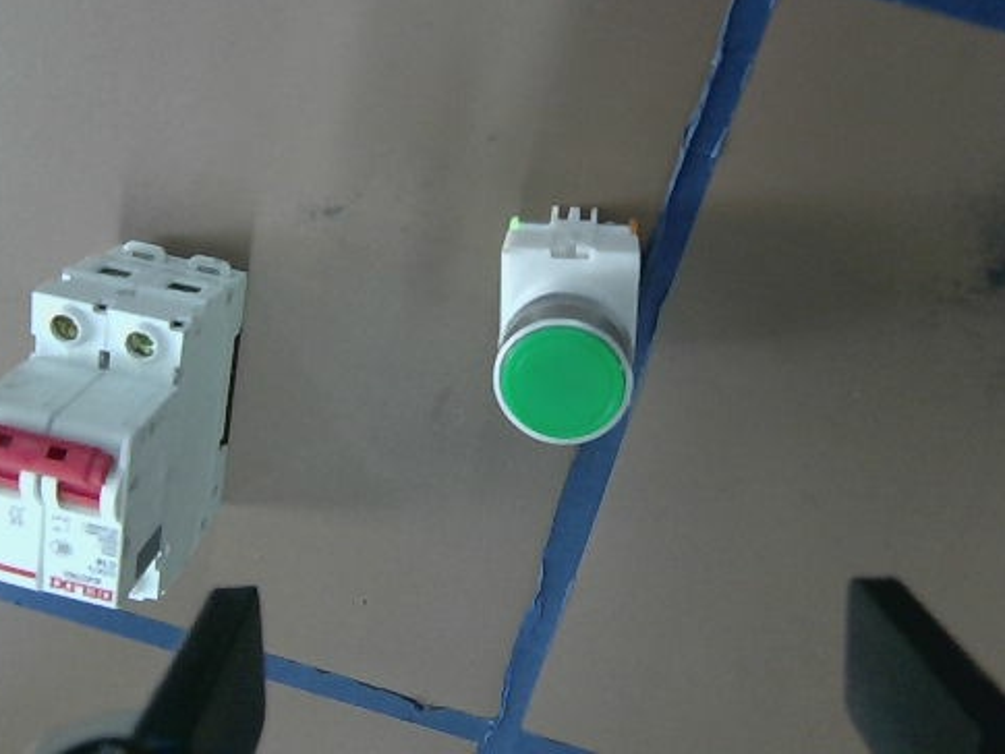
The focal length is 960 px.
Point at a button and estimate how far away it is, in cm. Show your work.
Pixel: (568, 344)
Endpoints: (494, 383), (630, 383)
Size in the image = 630 − 494 = 136 px
Actual size ≈ 2.6 cm
Distance = focal length × actual size / size in the image = 960 × 2.6 / 136 = 18.4 cm
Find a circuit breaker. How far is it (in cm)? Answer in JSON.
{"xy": [100, 423], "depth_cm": 19.9}
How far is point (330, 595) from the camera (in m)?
0.282
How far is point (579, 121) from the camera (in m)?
0.231
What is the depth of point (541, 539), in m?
0.268
